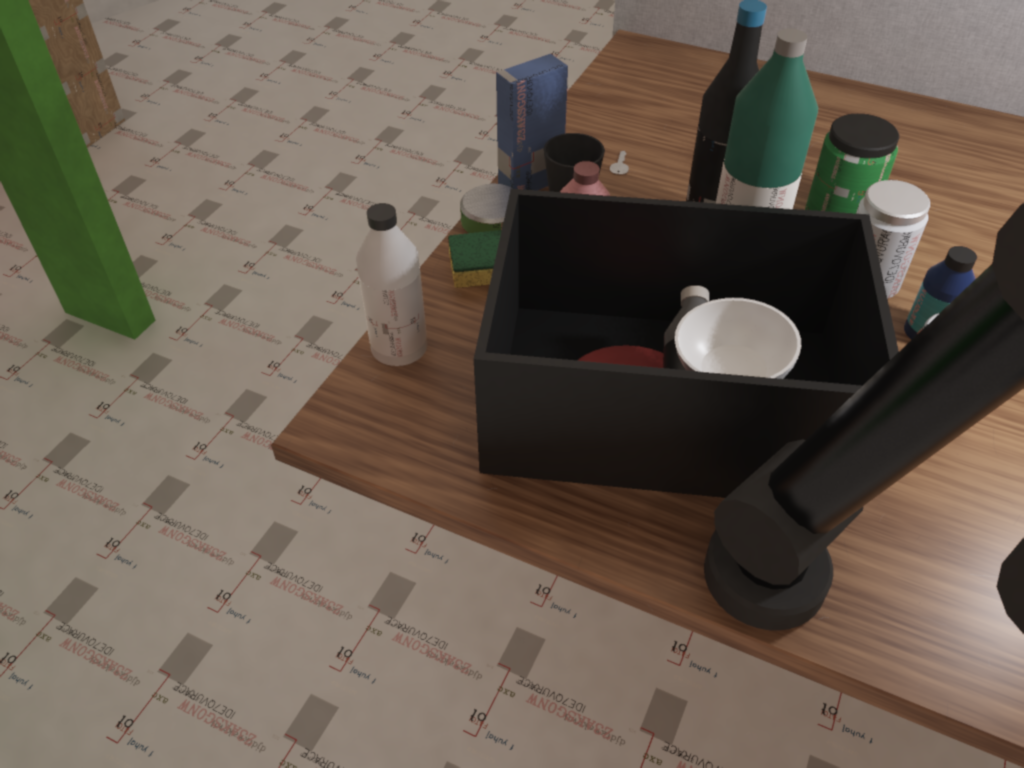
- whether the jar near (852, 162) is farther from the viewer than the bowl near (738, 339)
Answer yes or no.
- Yes
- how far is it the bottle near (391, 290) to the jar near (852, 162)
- Roughly 59.2 centimeters
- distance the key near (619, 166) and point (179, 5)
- Roughly 256.3 centimeters
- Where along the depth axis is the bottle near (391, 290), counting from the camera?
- Roughly 97.7 centimeters
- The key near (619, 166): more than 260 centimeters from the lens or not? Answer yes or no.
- No
